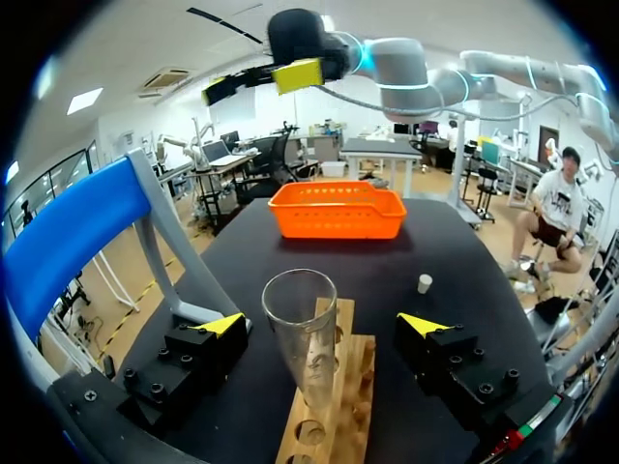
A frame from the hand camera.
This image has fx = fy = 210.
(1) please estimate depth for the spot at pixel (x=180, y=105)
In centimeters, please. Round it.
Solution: About 367 centimeters from the camera.
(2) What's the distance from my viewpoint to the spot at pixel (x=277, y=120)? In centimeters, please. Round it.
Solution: About 459 centimeters from the camera.
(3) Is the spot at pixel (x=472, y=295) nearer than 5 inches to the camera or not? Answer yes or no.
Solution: no
